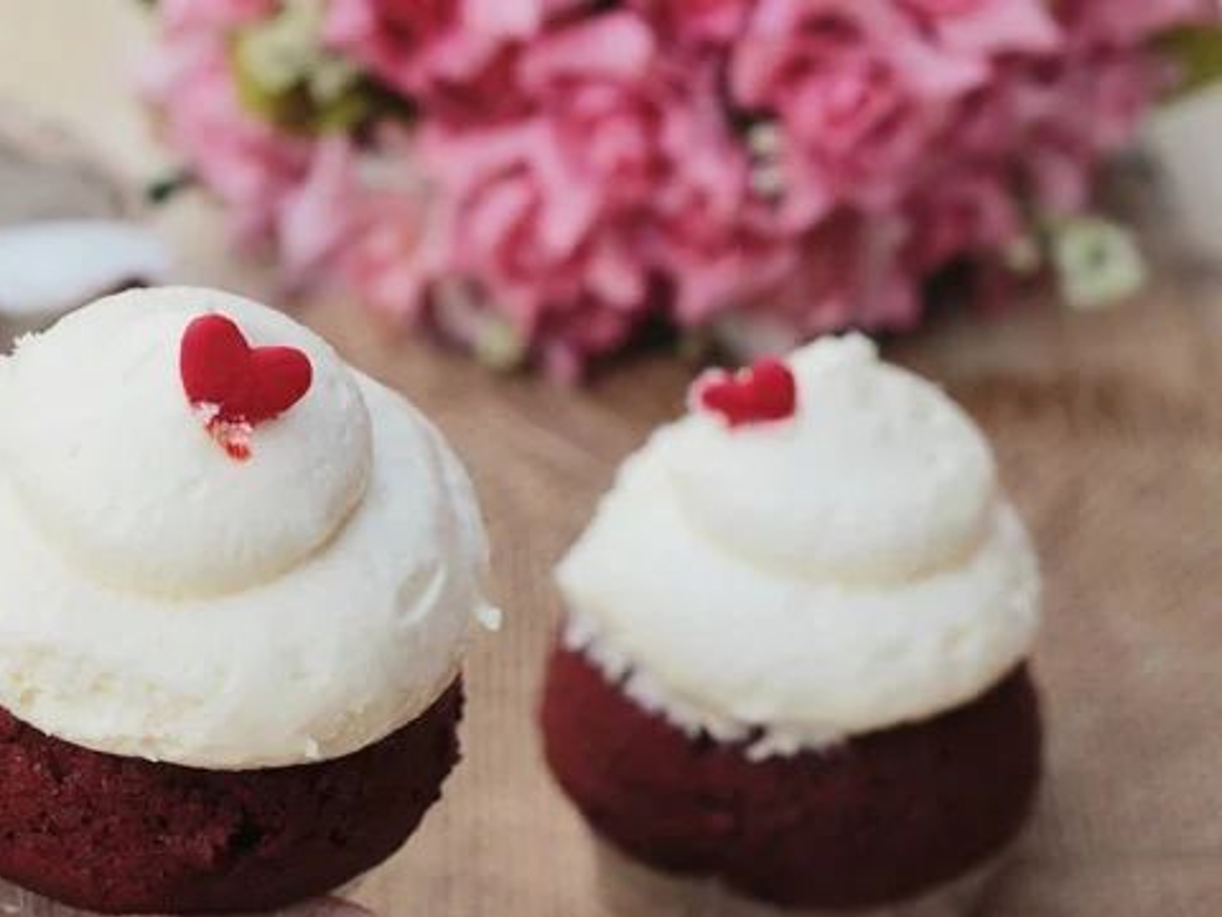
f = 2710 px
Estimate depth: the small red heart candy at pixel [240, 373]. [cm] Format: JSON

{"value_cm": 27.2}

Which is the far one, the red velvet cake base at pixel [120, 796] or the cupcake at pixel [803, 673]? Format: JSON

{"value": "cupcake"}

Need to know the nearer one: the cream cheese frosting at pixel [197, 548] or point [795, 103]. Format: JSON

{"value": "cream cheese frosting at pixel [197, 548]"}

